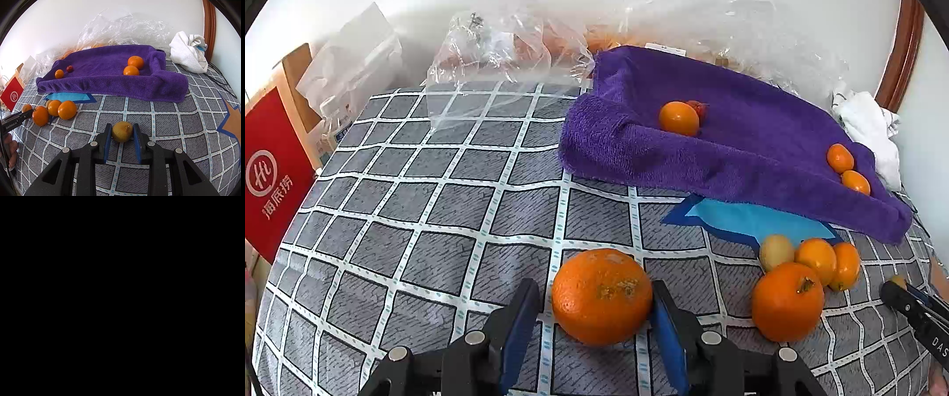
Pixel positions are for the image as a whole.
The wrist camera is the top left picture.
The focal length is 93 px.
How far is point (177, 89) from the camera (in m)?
0.13
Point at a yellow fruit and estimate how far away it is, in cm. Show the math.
Position in the image: (122, 131)
Edge pixels: (120, 142), (123, 120)
Apparent size = √((123 − 120)² + (142 − 120)²) = 22 px
Physical size ≈ 2.7 cm
Distance from the camera = focal length × physical size / apparent size = 93 × 2.7 / 22 = 11.4 cm
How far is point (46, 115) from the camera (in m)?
0.14
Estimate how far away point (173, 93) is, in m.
0.14
